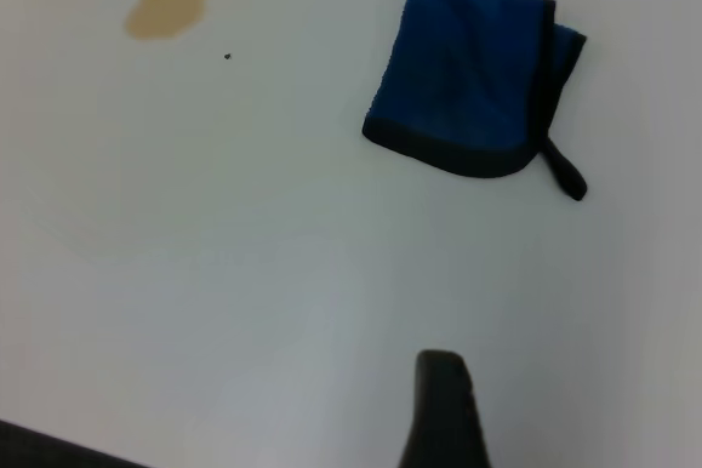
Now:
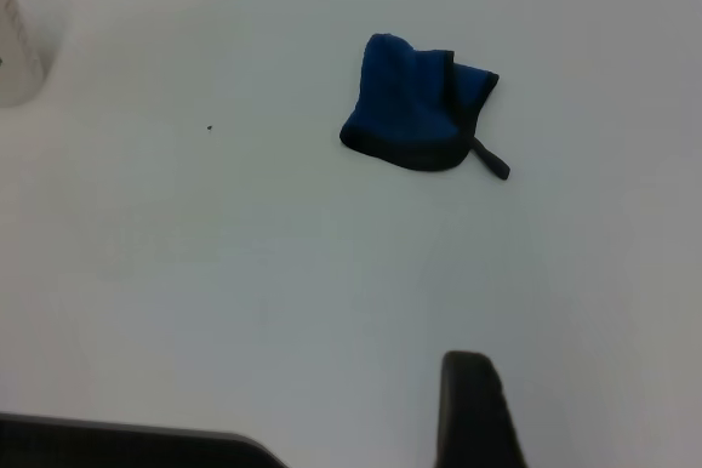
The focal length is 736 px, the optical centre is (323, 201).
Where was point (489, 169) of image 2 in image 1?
[559, 183]
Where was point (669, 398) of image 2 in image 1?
out of view
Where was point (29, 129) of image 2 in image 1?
[0, 12]
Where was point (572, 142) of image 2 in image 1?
[673, 164]
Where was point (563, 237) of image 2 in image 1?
[630, 293]
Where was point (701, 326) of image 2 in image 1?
out of view
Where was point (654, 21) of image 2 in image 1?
out of view
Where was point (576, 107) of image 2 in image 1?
[690, 114]
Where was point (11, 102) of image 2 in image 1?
out of view
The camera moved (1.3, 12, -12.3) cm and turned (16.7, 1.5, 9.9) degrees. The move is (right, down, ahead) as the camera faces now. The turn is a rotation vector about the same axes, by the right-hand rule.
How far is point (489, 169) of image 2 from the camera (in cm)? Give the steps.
Same point in image 1: (559, 183)
Lens distortion: small
Corrected for the turn = (559, 183) rotated by (-16.7, -1.5, -9.9) degrees = (556, 360)
Disparity in y = 360 - 169 = 191 px
Pixels from centre = 360 - 201 = 159 px
Depth = (focal length · move down - pixels from centre · move ahead) / disparity = (736 · 12 - 159 · (-12.3)) / 191 = (8832 - (-1955.7)) / 191 = 10787.7 / 191 = 56.5 cm
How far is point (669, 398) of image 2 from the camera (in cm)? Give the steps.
Same point in image 1: out of view, so can't triangulate
Estimated depth ≈ 46.4 cm
